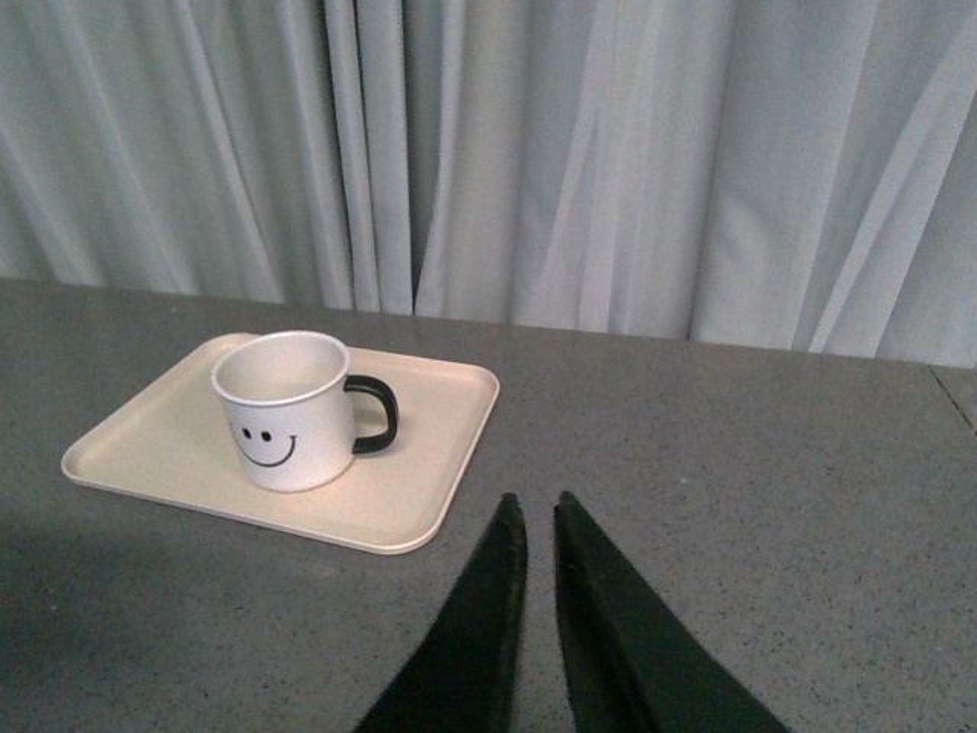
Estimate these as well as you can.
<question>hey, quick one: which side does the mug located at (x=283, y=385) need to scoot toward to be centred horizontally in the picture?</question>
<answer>right</answer>
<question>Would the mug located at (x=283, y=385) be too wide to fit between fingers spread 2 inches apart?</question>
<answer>yes</answer>
